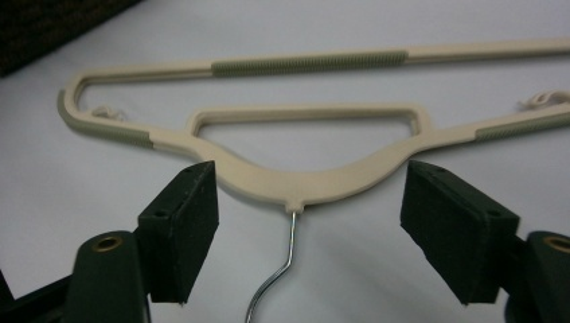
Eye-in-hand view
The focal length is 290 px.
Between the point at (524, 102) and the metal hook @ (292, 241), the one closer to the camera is the metal hook @ (292, 241).
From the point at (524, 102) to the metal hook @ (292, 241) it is 17.1 cm.
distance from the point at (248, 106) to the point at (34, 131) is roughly 17.4 cm
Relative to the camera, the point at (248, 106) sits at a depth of 20.5 cm.
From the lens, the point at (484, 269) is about 7.0 cm away.
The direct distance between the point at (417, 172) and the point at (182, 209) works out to 7.2 cm.
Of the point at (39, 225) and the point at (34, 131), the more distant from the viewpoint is the point at (34, 131).
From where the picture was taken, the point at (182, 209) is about 7.2 cm away.
